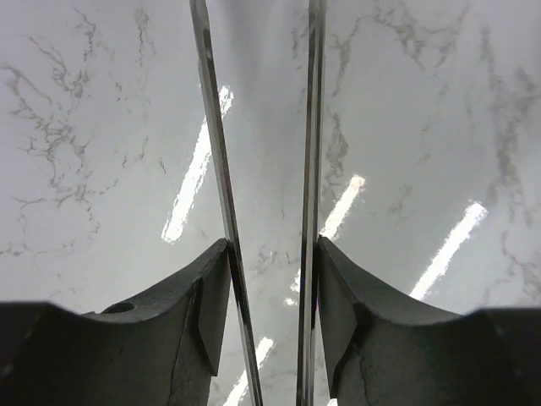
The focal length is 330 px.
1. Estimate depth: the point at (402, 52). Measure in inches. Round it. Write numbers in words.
six inches
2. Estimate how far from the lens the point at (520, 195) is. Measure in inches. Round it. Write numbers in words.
eight inches
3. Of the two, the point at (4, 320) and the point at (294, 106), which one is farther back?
the point at (294, 106)
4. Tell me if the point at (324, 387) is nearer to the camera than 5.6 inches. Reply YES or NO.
NO
